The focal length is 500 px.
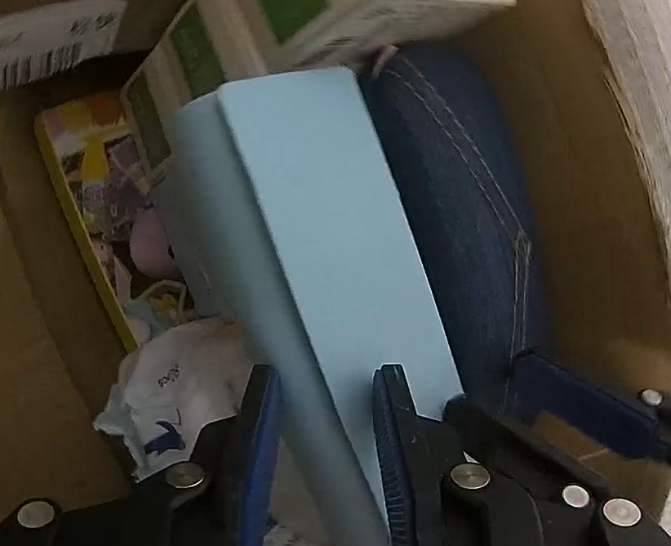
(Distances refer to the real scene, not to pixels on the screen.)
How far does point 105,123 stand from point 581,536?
0.733 feet

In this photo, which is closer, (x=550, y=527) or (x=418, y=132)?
(x=550, y=527)

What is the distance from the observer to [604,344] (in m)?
0.20

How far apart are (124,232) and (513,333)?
162 mm

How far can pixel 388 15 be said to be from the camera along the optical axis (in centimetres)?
12.2

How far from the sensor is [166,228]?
21.1 centimetres

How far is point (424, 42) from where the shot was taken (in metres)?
0.15

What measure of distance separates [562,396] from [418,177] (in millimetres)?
92

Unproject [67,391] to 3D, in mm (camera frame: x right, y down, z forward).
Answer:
(-115, 52, 189)

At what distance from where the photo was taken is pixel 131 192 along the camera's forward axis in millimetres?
206

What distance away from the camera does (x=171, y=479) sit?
3.02 inches

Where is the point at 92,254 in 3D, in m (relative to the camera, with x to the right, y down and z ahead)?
(-0.102, -0.007, 0.193)

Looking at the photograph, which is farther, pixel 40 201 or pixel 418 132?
pixel 40 201

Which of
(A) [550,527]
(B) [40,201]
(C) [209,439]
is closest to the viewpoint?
(A) [550,527]

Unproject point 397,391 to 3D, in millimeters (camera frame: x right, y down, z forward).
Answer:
(14, 27, 110)

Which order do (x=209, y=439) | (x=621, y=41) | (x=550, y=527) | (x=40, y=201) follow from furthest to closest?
1. (x=40, y=201)
2. (x=621, y=41)
3. (x=209, y=439)
4. (x=550, y=527)

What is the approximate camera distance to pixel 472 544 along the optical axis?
0.216 feet

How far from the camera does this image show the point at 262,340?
0.398 ft

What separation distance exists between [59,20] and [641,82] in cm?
20.7

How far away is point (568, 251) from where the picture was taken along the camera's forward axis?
196 millimetres
